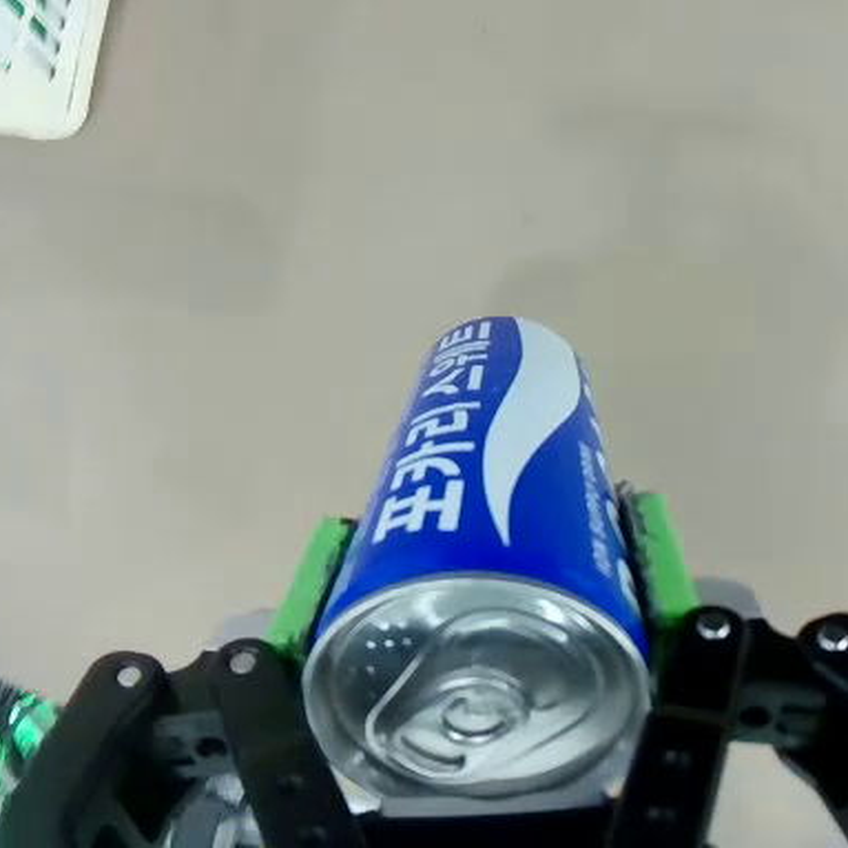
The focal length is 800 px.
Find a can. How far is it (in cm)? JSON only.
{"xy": [474, 669], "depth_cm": 10.9}
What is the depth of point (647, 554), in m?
0.14
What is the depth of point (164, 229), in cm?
34.8
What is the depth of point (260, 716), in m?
0.10
